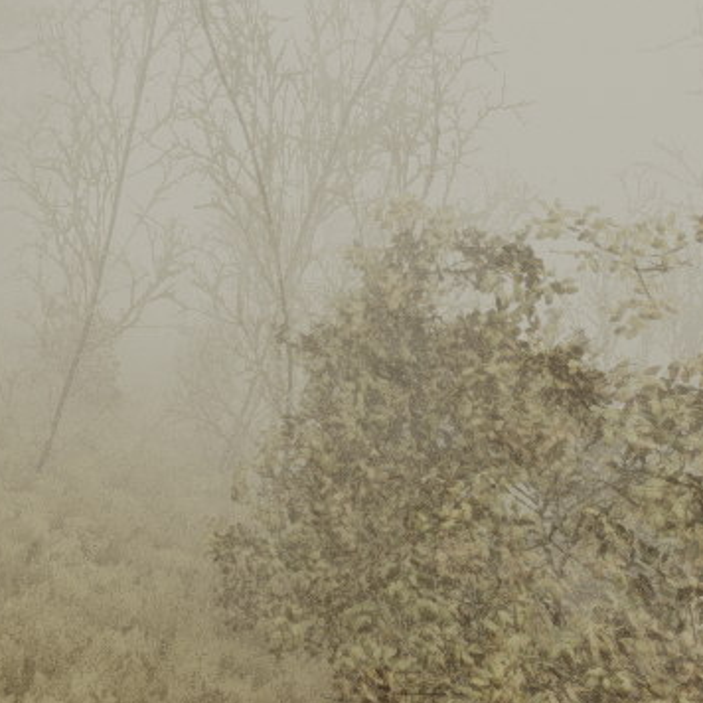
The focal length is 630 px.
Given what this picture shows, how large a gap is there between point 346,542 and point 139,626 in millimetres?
3192

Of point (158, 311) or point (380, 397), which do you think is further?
point (158, 311)

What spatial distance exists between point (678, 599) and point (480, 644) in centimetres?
196

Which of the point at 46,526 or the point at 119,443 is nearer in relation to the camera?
the point at 46,526

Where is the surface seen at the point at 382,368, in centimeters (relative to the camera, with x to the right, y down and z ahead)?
(28, 15, 704)

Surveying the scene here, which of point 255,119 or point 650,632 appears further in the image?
point 255,119

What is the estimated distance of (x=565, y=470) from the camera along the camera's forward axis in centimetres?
708

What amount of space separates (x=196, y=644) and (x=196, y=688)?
2.12 ft

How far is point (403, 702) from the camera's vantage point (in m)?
6.14

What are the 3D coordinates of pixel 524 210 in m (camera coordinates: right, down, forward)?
(3.84, -3.32, 14.97)

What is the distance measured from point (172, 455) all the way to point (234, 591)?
6.81 m

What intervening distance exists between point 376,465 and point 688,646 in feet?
11.6

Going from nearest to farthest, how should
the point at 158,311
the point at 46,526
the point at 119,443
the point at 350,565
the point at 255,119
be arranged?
the point at 350,565, the point at 255,119, the point at 46,526, the point at 119,443, the point at 158,311

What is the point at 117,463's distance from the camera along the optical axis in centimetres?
1290

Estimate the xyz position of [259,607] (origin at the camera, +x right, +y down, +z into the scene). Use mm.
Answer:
(-1103, 2844, 7456)

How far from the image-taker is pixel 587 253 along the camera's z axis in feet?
16.5

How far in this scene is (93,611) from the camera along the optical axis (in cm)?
768

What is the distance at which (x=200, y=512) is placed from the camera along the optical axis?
38.6 feet

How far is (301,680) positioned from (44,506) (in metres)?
4.74

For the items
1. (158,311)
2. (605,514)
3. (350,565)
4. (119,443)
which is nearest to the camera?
(605,514)

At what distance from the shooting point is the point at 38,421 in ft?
41.8

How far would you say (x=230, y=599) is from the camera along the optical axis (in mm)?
8903

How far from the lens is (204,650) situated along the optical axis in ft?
25.6
